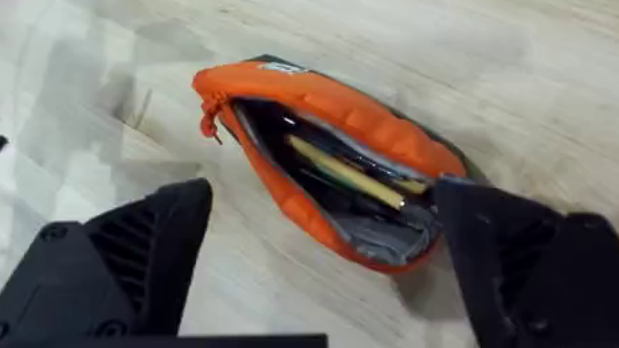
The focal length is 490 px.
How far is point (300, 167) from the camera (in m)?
0.369
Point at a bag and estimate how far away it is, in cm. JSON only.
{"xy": [348, 163], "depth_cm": 35.5}
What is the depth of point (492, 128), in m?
0.359
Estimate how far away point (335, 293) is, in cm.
39.2
